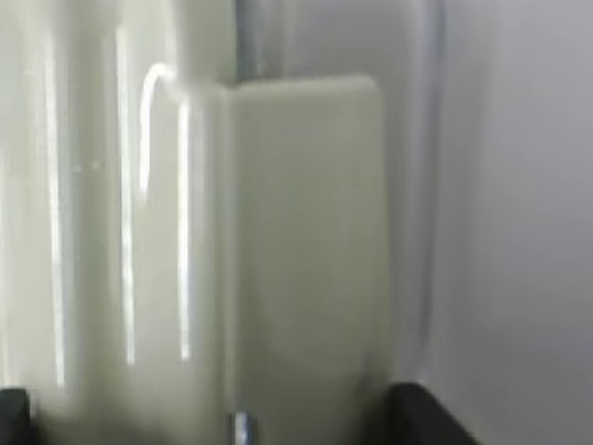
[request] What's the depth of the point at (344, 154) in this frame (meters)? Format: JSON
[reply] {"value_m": 0.096}
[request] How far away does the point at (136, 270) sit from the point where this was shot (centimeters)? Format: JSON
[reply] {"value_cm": 9.7}
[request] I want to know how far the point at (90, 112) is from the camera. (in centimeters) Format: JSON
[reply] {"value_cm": 9.7}
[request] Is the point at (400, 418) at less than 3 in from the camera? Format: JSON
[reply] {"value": false}
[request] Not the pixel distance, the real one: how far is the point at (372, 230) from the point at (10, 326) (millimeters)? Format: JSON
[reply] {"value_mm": 46}
